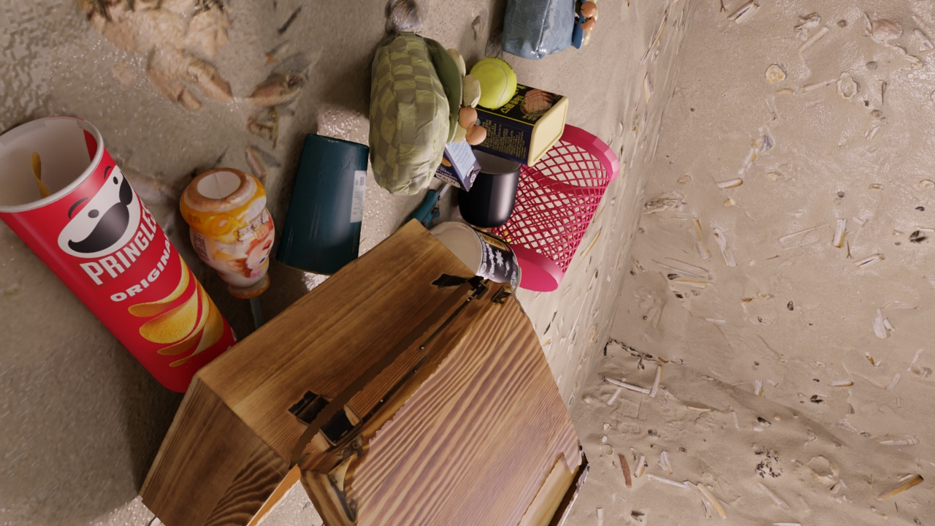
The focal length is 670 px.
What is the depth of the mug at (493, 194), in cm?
99.8
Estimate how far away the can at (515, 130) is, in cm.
96.9
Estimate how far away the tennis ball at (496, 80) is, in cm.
88.7
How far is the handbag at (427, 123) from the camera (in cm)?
66.6
